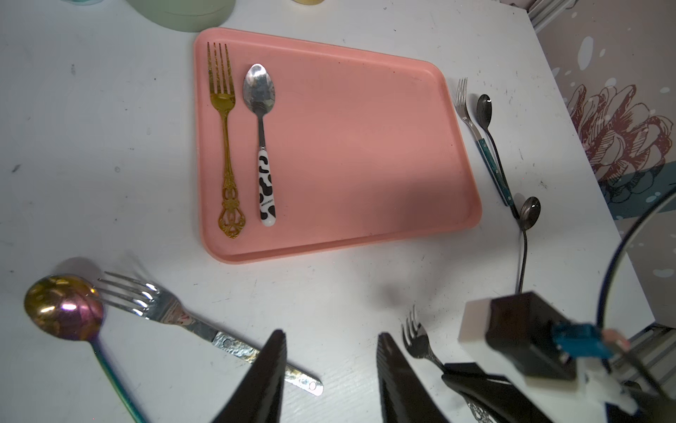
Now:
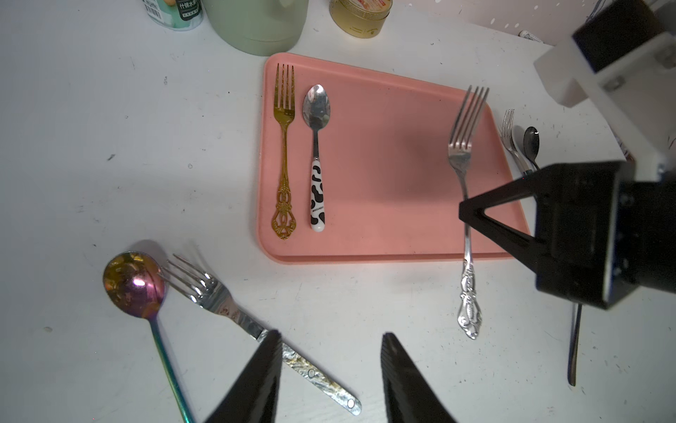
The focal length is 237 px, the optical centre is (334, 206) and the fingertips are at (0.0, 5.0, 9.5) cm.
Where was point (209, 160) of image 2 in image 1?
[139, 160]
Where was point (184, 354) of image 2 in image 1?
[133, 369]
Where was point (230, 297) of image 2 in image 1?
[180, 304]
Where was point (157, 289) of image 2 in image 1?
[93, 310]
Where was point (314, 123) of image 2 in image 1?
[257, 108]
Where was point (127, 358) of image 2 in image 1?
[69, 383]
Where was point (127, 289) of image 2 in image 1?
[54, 316]
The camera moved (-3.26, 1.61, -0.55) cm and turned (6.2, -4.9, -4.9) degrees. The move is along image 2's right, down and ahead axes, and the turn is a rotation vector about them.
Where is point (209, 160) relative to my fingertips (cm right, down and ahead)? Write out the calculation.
Match in image 1: (139, 160)
Lens distortion: small
With the camera's turn undone = (139, 160) rotated by (-6.2, 4.9, 4.9) degrees = (177, 174)
Disparity in x = 177 − 209 = -32 px
Pixels from centre = 177 − 334 = -157 px
Depth = (focal length × move right − pixels from centre × move ahead) ÷ disparity = (237 × (-3.26) − (-157) × (-0.55)) ÷ (-32) = (-772.62 − 86.35) ÷ (-32) = -858.97 ÷ (-32) = 26.8 cm
Right of the camera ≈ -14.1 cm
Down from the camera ≈ -4.9 cm
Offset = (right, down, depth) − fingertips = (-14.1, -4.9, 26.8) − (0.0, 5.0, 9.5) = (-14.1, -9.9, 17.3) cm
Between the fingers? no
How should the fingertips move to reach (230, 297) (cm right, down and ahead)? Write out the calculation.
Match in image 1: (180, 304)
Lens distortion: small
With the camera's turn undone = (180, 304) rotated by (-6.2, 4.9, 4.9) degrees = (192, 316)
Disparity in x = 192 − 230 = -38 px
Pixels from centre = 192 − 334 = -142 px
Depth = (focal length × move right − pixels from centre × move ahead) ÷ disparity = (237 × (-3.26) − (-142) × (-0.55)) ÷ (-38) = (-772.62 − 78.1) ÷ (-38) = -850.72 ÷ (-38) = 22.4 cm
Right of the camera ≈ -9.8 cm
Down from the camera ≈ 8.0 cm
Offset = (right, down, depth) − fingertips = (-9.8, 8.0, 22.4) − (0.0, 5.0, 9.5) = (-9.8, 3.0, 12.9) cm
Between the fingers? no
